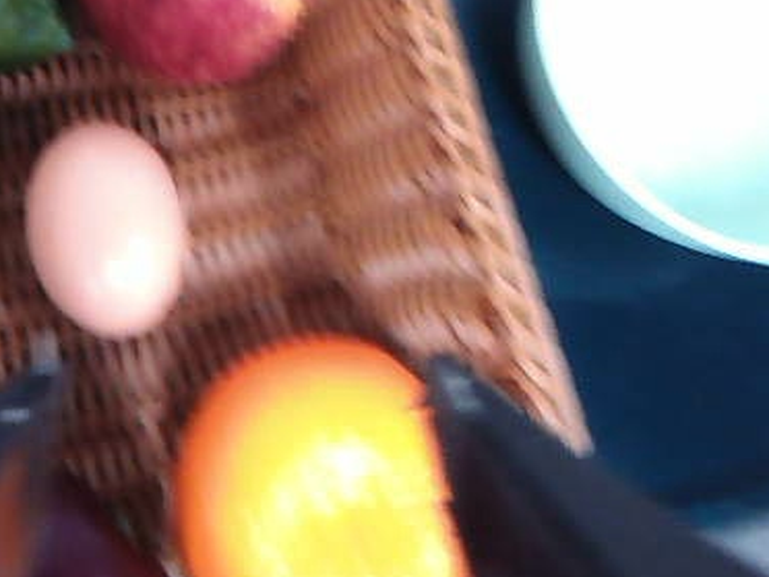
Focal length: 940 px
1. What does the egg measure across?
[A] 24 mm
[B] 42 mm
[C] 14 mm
B
